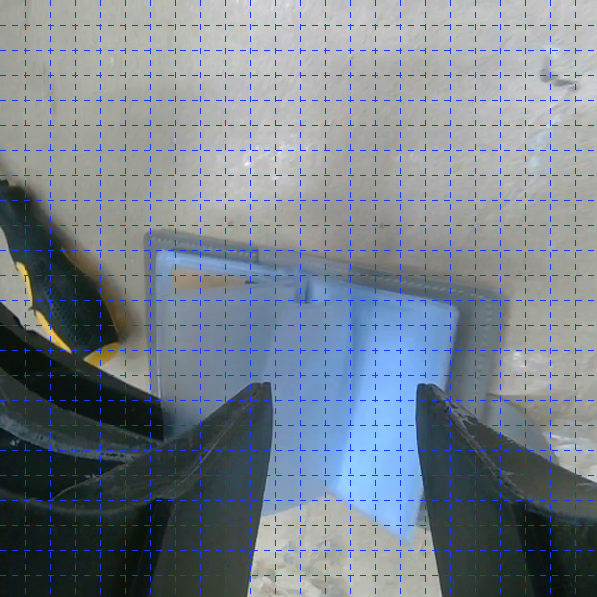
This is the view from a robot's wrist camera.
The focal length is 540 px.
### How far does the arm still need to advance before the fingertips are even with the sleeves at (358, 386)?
4.2 centimeters.

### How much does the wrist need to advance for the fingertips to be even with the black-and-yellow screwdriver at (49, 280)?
9.8 centimeters.

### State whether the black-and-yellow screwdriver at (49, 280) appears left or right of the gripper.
Left.

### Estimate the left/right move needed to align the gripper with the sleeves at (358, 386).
Right by 0.6 centimeters.

